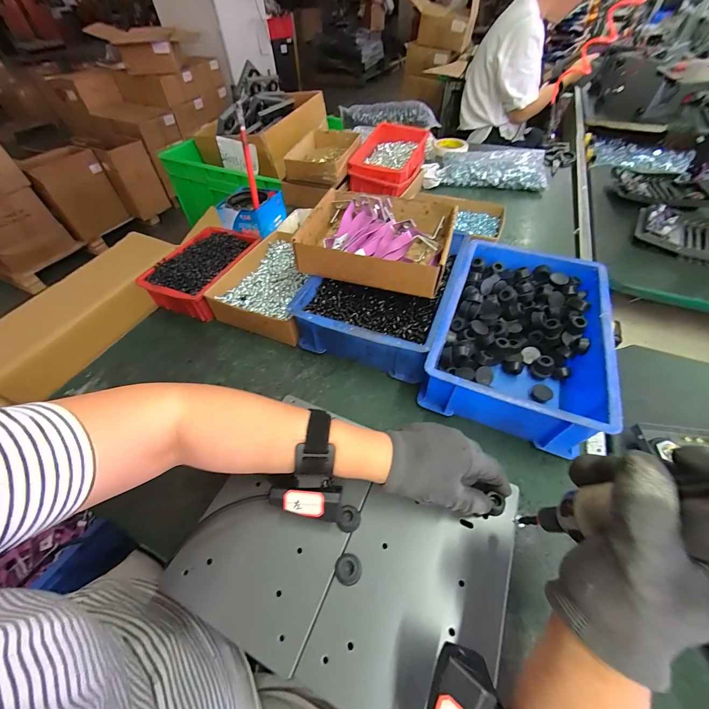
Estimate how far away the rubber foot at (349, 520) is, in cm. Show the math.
Edges: (347, 505), (347, 533)
True size ~ 2.9 cm
Size in the image = 533 - 505 = 28 px
Focal length ~ 310 px
Depth = focal length * true size / size in the image = 310 * 2.9 / 28 = 32.1 cm
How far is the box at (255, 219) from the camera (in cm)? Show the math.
Edges: (217, 213), (286, 213)
True size ~ 13.8 cm
Size in the image = 286 - 217 = 69 px
Depth = focal length * true size / size in the image = 310 * 13.8 / 69 = 62.0 cm
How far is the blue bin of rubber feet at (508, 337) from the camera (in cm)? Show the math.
Edges: (428, 353), (623, 422)
True size ~ 29.4 cm
Size in the image = sqrt((623 - 428)**2 + (422 - 353)**2) = 207 px
Depth = focal length * true size / size in the image = 310 * 29.4 / 207 = 44.0 cm
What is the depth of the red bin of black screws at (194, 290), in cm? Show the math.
Edges: (220, 227), (171, 310)
True size ~ 17.6 cm
Size in the image = sqrt((220 - 171)**2 + (310 - 227)**2) = 96 px
Depth = focal length * true size / size in the image = 310 * 17.6 / 96 = 56.8 cm
